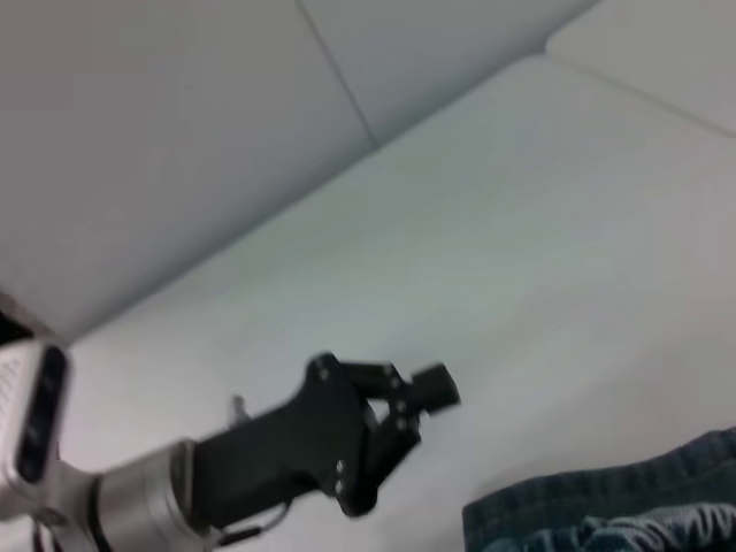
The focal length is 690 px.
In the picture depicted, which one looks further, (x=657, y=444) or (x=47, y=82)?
(x=47, y=82)

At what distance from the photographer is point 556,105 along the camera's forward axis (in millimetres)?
631

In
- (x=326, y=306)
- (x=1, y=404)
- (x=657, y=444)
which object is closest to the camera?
(x=1, y=404)

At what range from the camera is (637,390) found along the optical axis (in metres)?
0.402

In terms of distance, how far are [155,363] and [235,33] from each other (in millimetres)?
304

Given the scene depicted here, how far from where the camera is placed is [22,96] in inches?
23.36

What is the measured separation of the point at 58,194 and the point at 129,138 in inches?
3.37

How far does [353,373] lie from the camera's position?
0.337m

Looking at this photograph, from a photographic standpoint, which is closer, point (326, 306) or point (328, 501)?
point (328, 501)

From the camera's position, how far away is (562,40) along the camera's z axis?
0.702m

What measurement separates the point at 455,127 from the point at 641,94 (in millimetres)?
170

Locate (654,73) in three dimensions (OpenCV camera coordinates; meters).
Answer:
(0.238, -0.175, 0.600)

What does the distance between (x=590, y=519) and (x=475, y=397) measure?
116 mm

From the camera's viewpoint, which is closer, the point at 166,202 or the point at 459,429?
the point at 459,429

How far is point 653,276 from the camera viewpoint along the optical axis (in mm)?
453

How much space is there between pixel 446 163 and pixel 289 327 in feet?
0.691

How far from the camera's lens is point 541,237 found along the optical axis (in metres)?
0.523

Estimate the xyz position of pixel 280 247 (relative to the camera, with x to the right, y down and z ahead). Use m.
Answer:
(-0.091, -0.028, 0.662)

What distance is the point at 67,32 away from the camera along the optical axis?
0.579 metres

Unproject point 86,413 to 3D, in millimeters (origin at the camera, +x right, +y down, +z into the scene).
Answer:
(-250, 118, 608)

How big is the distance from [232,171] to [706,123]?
1.424 feet

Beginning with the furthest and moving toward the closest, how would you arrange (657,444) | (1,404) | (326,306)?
(326,306) > (657,444) > (1,404)

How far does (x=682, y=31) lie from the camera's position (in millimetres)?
624
